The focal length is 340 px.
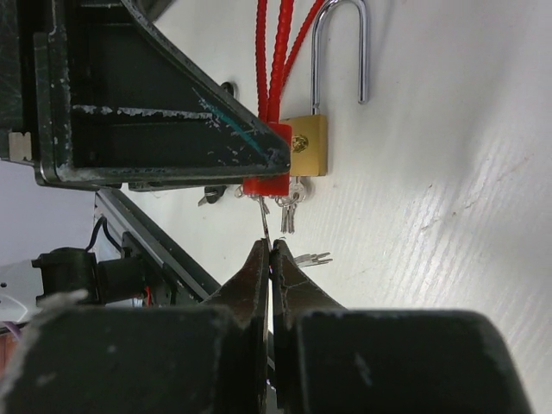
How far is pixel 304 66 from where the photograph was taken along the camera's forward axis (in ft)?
0.866

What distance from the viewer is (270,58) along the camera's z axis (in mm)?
292

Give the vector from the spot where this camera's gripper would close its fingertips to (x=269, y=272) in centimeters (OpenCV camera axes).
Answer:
(0.0, 0.4, -4.0)

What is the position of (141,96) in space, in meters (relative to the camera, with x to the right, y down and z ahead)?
(-0.050, -0.042, 0.125)

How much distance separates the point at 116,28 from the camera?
124mm

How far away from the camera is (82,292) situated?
16.61 inches

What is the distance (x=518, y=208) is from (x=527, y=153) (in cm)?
2.7

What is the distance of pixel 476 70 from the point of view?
6.88 inches

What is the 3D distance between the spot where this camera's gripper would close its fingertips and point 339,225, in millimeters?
108

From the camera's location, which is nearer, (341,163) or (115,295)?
(341,163)

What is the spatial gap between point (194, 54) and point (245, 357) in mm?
407

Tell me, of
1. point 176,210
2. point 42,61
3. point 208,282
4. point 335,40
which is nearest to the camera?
point 42,61

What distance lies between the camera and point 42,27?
0.382ft

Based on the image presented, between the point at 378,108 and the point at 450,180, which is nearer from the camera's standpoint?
the point at 450,180

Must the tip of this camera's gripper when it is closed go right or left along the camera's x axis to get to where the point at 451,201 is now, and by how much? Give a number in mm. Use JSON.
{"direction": "right", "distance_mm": 100}

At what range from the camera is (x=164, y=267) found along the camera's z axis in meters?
0.477

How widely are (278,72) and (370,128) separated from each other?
0.336ft

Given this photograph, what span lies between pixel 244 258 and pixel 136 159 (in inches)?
8.83

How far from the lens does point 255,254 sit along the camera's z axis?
0.122 metres

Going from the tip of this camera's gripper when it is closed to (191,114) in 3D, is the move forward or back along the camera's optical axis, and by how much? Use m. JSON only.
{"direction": "back", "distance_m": 0.024}

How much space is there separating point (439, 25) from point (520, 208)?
0.358 feet

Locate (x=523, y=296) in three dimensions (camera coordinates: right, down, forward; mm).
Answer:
(122, 43, 164)

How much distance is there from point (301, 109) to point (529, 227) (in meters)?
0.172

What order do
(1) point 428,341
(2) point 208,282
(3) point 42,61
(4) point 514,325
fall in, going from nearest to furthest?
(1) point 428,341
(3) point 42,61
(4) point 514,325
(2) point 208,282

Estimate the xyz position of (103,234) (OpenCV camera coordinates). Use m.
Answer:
(-0.351, 0.053, 0.682)

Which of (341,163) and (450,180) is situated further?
(341,163)

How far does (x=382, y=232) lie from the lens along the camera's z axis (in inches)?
8.67
